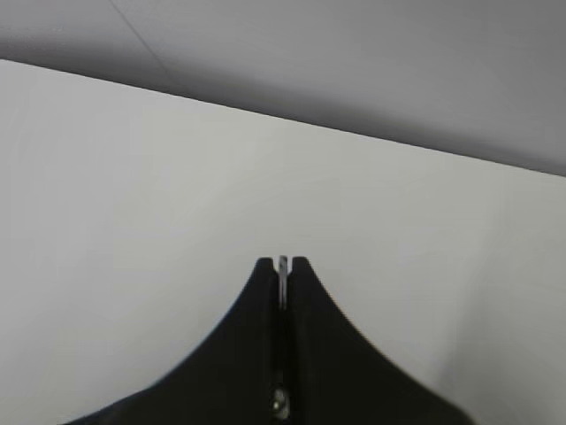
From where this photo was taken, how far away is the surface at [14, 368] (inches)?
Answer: The surface at [14, 368] appears at a camera distance of 13.8 in.
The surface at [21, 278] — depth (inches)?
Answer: Looking through the camera, the surface at [21, 278] is about 15.6 in away.
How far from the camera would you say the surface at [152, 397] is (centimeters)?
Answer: From the lens, the surface at [152, 397] is about 6.2 cm away.
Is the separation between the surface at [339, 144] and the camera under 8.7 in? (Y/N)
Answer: N
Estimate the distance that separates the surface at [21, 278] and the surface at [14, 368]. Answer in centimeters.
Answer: Straight-line distance, the surface at [21, 278] to the surface at [14, 368]: 8.1 cm.
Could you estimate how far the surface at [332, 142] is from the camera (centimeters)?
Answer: The surface at [332, 142] is at a depth of 36.0 cm.
